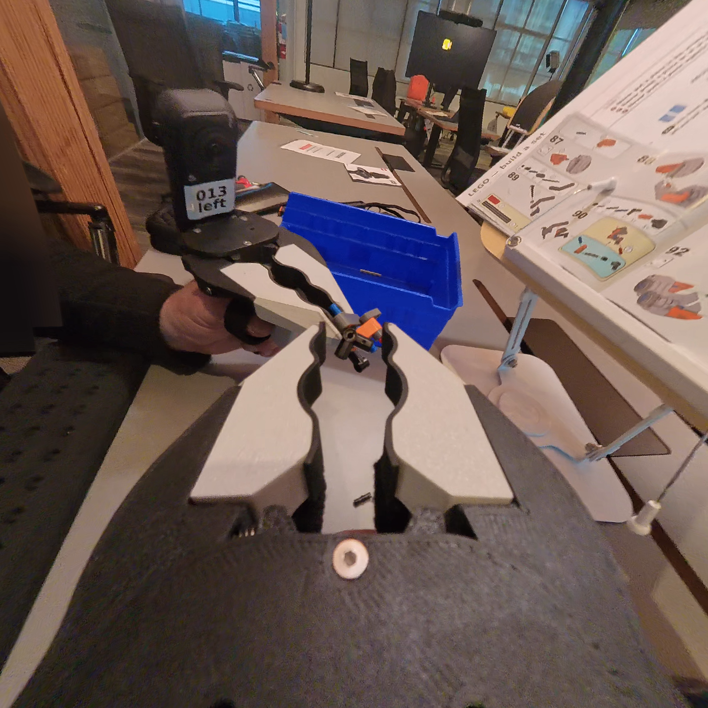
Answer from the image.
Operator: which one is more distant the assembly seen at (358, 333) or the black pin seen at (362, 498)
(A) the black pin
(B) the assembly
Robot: A
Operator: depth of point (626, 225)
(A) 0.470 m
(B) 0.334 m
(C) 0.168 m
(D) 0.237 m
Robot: D
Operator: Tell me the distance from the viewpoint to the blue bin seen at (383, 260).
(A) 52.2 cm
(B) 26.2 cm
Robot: A
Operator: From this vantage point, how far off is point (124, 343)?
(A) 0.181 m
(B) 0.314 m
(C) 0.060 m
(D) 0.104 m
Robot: B
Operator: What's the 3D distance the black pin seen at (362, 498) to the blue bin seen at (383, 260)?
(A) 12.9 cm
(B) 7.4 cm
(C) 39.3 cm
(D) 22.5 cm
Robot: C
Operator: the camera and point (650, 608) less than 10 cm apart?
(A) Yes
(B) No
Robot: B
